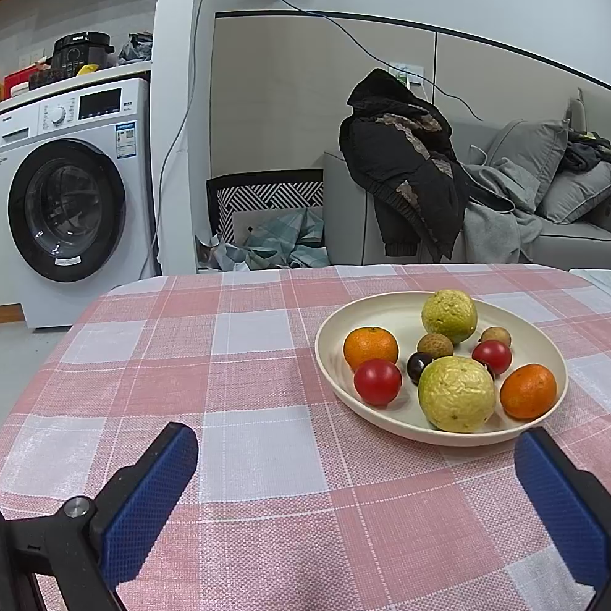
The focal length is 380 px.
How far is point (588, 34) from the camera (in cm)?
145.3
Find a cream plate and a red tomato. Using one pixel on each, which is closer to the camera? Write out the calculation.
Cream plate: pixel (394, 312), depth ≈ 36.0 cm
Red tomato: pixel (377, 379), depth ≈ 24.3 cm
Comparison: 24.3 < 36.0
Closer: red tomato
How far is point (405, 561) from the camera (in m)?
0.156
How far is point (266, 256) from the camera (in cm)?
137.7
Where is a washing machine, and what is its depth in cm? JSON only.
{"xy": [71, 155], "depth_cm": 78.9}
